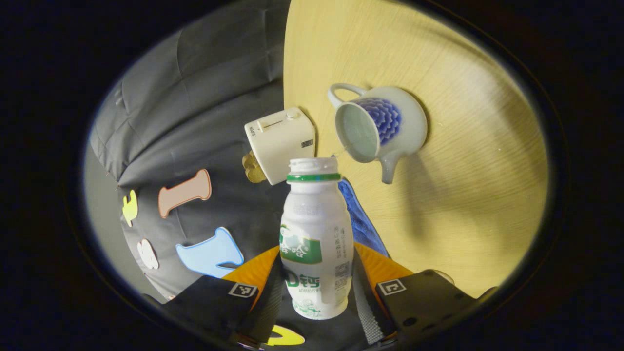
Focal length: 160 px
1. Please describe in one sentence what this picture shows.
A robotic gripper holds a white bottle with green markings, with a pale teapot on a light wood surface and several colourful flat shapes on dark fabric around it.
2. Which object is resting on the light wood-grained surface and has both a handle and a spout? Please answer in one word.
Teapot
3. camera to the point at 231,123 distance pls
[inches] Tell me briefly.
Looks like 23.7 inches.
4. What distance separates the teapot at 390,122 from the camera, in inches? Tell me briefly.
Looks like 4.7 inches.
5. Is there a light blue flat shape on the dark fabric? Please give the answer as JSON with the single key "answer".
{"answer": "yes"}
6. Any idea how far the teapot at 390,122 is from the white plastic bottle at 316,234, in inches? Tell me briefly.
roughly 4.7 inches
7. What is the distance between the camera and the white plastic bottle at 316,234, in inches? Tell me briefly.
Close to 3.6 inches.
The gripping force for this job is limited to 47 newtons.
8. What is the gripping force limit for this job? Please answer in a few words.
47 newtons
